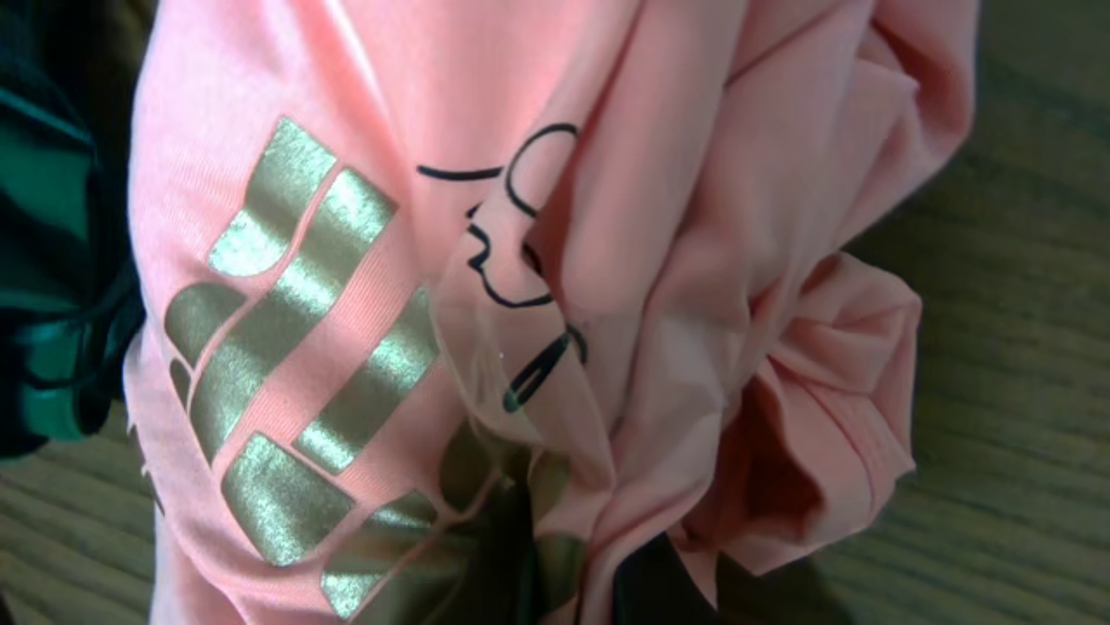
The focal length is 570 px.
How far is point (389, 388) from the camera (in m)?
0.077
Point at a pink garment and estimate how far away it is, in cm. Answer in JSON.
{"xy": [672, 141], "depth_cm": 7.3}
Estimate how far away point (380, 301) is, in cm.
7.7
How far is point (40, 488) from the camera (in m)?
0.135
